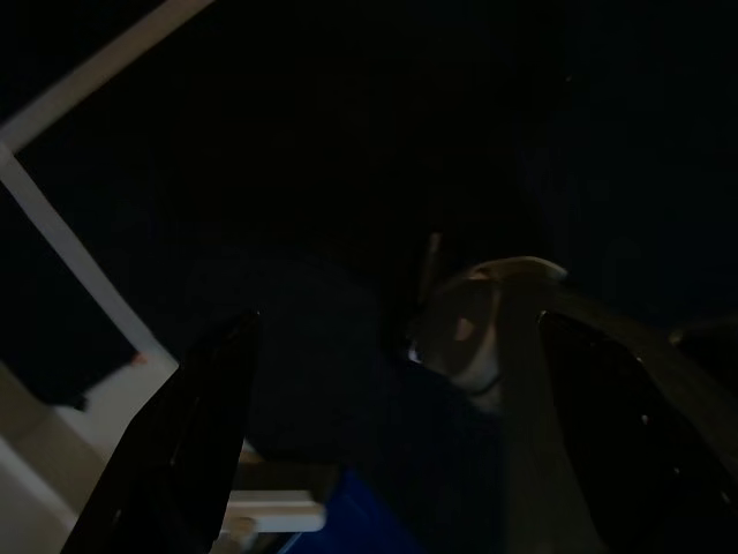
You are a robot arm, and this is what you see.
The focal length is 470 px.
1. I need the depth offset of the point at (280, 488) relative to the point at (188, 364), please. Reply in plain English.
The distance from the camera to the point at (280, 488) exceeds that to the point at (188, 364) by 53.1 cm.
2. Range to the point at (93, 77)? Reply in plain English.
The point at (93, 77) has a depth from the camera of 53.7 cm.
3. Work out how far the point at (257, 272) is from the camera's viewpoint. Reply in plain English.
The point at (257, 272) sits 60.3 cm from the camera.
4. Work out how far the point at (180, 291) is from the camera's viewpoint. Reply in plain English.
The camera sees the point at (180, 291) at a depth of 59.5 cm.
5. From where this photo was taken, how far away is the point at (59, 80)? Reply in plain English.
The camera sees the point at (59, 80) at a depth of 53.2 cm.
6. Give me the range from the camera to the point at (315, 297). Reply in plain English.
The scene depth at the point at (315, 297) is 61.1 cm.
